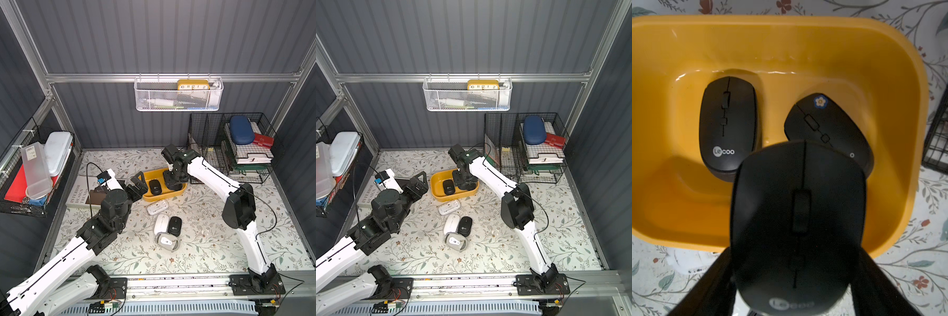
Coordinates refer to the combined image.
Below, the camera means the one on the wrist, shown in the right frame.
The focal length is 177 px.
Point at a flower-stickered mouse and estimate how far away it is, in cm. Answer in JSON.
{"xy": [824, 126], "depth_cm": 16.1}
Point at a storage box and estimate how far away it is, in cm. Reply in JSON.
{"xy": [633, 109], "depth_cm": 15.5}
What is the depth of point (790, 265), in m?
0.072
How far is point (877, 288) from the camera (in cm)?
6.4
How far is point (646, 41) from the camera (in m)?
0.137
